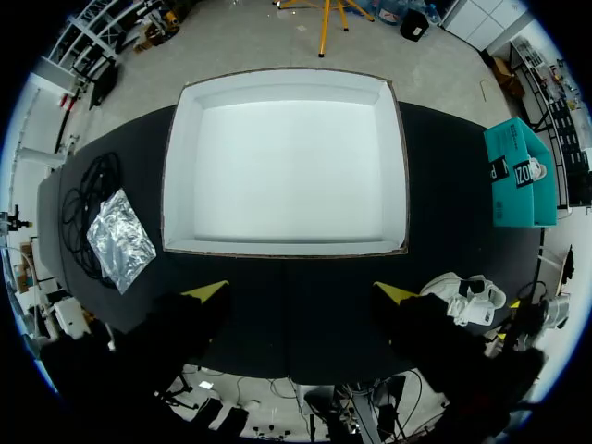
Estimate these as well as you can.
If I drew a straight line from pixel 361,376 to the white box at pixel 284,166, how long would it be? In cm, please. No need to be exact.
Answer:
54
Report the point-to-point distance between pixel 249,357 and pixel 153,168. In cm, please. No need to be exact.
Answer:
50
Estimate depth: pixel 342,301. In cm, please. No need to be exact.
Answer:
36
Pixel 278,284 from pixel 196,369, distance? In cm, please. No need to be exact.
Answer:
39
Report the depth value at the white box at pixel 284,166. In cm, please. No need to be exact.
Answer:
35
